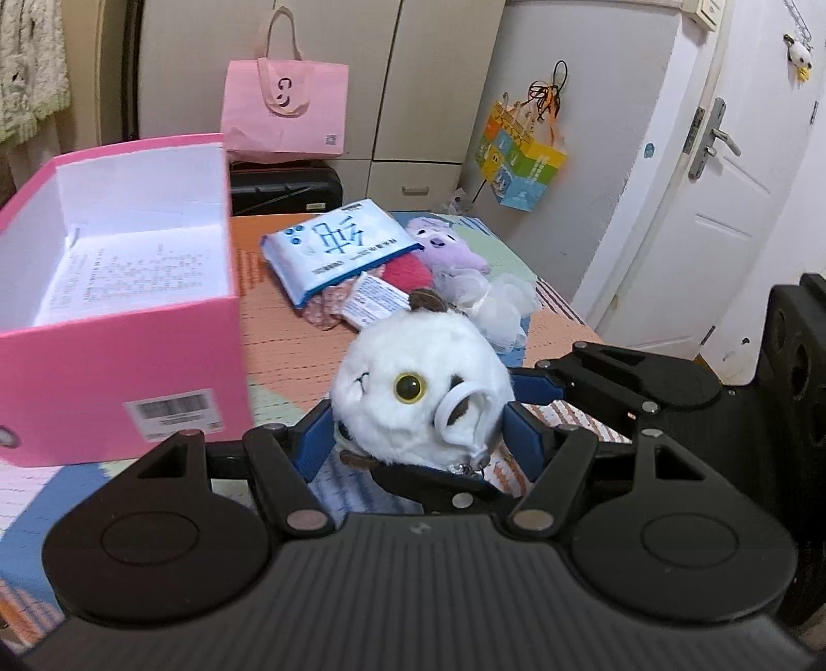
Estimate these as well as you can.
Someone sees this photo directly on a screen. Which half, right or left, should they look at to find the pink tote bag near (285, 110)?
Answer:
left
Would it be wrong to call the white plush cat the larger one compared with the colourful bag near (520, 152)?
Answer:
yes
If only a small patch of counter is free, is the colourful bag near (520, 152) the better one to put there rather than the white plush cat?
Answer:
no
